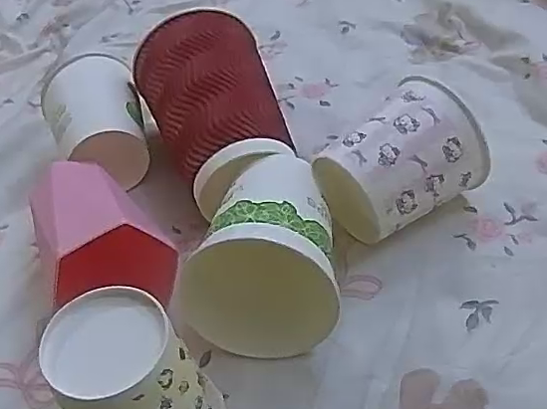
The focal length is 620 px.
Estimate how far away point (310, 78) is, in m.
0.432
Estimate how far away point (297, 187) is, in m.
0.286
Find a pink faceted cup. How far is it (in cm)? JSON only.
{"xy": [104, 243], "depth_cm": 27.6}
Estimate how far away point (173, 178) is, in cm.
37.7
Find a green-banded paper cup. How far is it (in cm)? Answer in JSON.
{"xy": [268, 263], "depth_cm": 25.3}
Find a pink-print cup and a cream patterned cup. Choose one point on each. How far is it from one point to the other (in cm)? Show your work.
Pink-print cup: at (408, 173), depth ~ 28.4 cm
Cream patterned cup: at (134, 397), depth ~ 21.6 cm
Difference in the image plane ~ 14.9 cm
Depth difference = 28.4 - 21.6 = 6.8 cm
Distance = sqrt(difference in the image plane**2 + depth difference**2) = sqrt(14.9**2 + 6.8**2) = 16.4 cm
